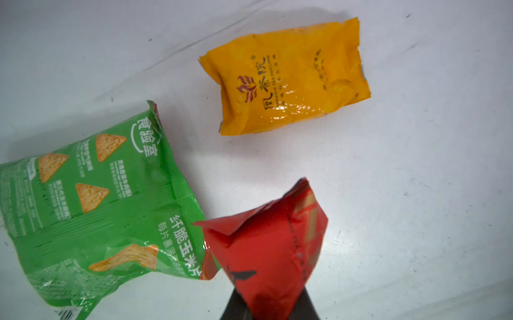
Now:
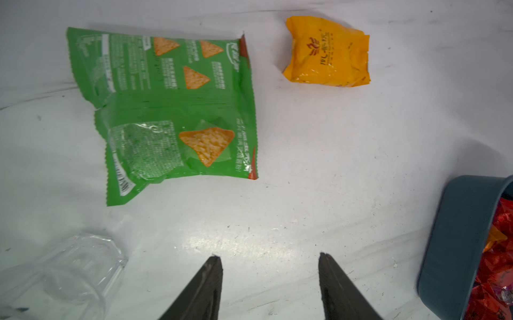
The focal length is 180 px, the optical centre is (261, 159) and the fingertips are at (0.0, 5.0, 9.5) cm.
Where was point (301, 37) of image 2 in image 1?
[227, 78]
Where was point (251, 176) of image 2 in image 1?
[203, 277]
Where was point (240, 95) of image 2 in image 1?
[166, 181]
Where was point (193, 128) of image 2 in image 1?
[101, 258]
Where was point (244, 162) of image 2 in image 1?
[188, 267]
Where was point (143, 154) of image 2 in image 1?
[72, 284]
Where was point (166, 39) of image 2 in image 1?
[52, 156]
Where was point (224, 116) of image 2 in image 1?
[134, 234]
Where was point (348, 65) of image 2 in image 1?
[318, 90]
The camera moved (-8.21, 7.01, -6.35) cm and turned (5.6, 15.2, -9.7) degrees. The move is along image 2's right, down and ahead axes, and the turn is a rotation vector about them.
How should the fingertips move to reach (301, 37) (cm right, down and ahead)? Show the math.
Match in image 1: (227, 78)
Lens distortion: small
Corrected for the turn = (227, 78) rotated by (-5.6, -15.2, 9.7) degrees = (190, 84)
Disparity in x = 190 - 301 = -111 px
Pixels from centre = 190 - 261 = -71 px
Depth = (focal length × move right - pixels from centre × move ahead) / disparity = (180 × (-8.21) - (-71) × (-6.35)) / (-111) = (-1477.8 - 450.85) / (-111) = -1928.65 / (-111) = 17.4 cm
Right of the camera ≈ 3.9 cm
Down from the camera ≈ -11.1 cm
From the fingertips = (right, down, depth) - fingertips = (3.9, -11.1, 17.4) - (0.0, 5.0, 9.5) = (3.9, -16.1, 7.9) cm
Between the fingers? no
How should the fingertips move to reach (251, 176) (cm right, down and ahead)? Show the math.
Match in image 1: (203, 277)
Lens distortion: small
Corrected for the turn = (203, 277) rotated by (-5.6, -15.2, 9.7) degrees = (109, 307)
Disparity in x = 109 - 251 = -142 px
Pixels from centre = 109 - 261 = -152 px
Depth = (focal length × move right - pixels from centre × move ahead) / disparity = (180 × (-8.21) - (-152) × (-6.35)) / (-142) = (-1477.8 - 965.2) / (-142) = -2443 / (-142) = 17.2 cm
Right of the camera = (x - centre x) × depth / focal length = (251 - 261) × 17.2 / 180 = -1.0 cm
Down from the camera = (y - centre y) × depth / focal length = (176 - 159) × 17.2 / 180 = 1.6 cm
From the fingertips = (right, down, depth) - fingertips = (-1.0, 1.6, 17.2) - (0.0, 5.0, 9.5) = (-1.0, -3.4, 7.7) cm
Between the fingers? no
